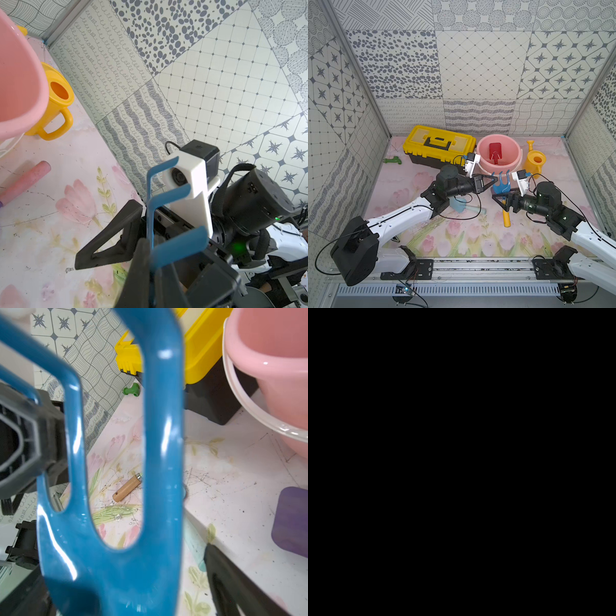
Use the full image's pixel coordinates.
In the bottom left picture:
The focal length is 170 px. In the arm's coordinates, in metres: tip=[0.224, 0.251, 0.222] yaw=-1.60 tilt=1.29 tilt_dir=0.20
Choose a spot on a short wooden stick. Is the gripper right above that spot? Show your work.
Short wooden stick: at (127, 488)
Where the gripper would land: (133, 556)
Error right in the picture ≈ -0.163 m
Error up in the picture ≈ 0.207 m
Picture right, in the arm's axes = (cos(yaw), sin(yaw)) = (cos(-1.60), sin(-1.60)) = (-0.029, -1.000)
Picture up, in the arm's axes = (-sin(yaw), cos(yaw)) = (1.000, -0.029)
Move = error right * picture right + error up * picture up = -0.163 * (-0.029, -1.000) + 0.207 * (1.000, -0.029) = (0.212, 0.157) m
Goal = tip + move = (0.224, 0.251) + (0.212, 0.157) = (0.436, 0.408) m
Distance to move = sqrt(0.212^2 + 0.157^2) = 0.264 m
Lined up (within 0.02 m)? 0.264 >= 0.02, so no
